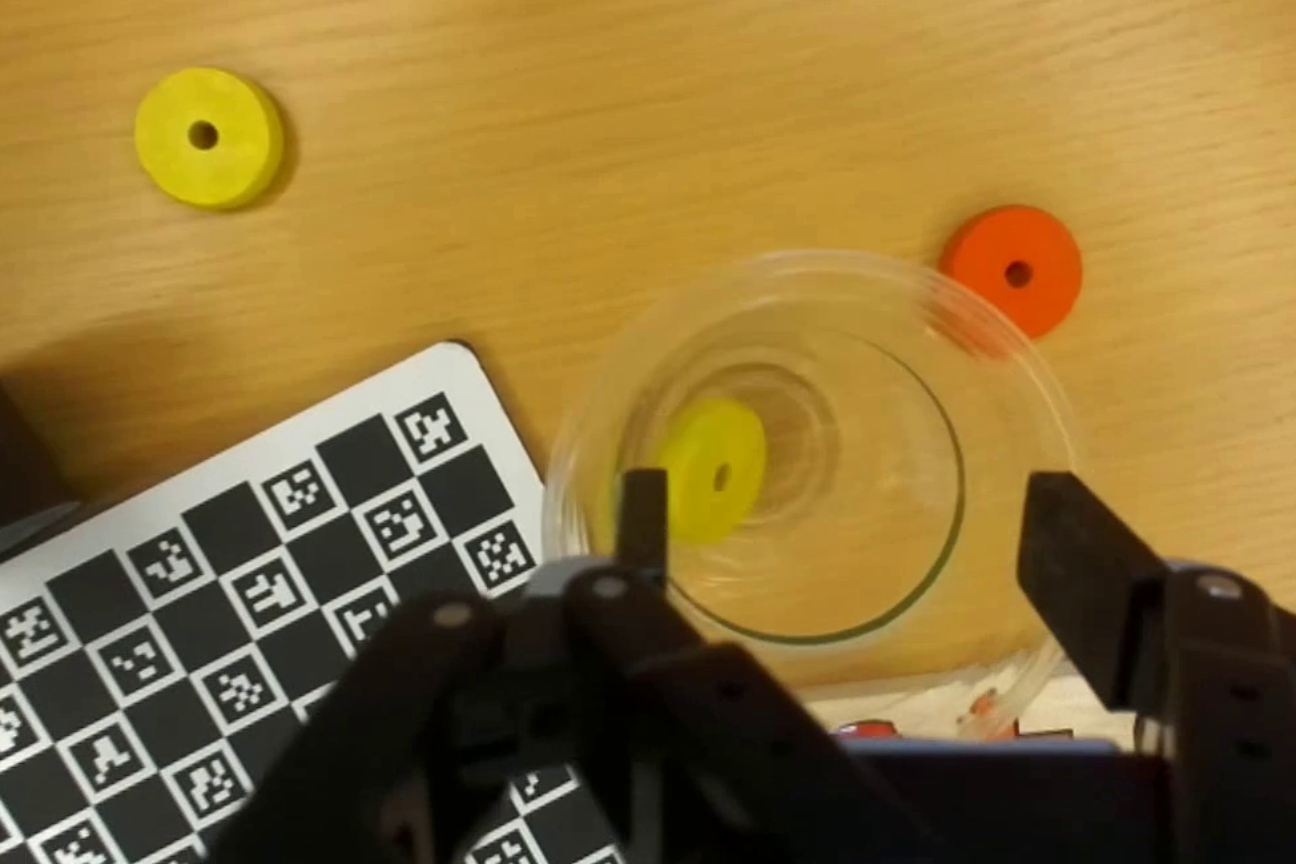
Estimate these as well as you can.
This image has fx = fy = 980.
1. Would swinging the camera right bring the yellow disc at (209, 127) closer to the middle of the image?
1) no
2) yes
1
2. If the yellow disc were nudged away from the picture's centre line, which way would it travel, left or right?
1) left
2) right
1
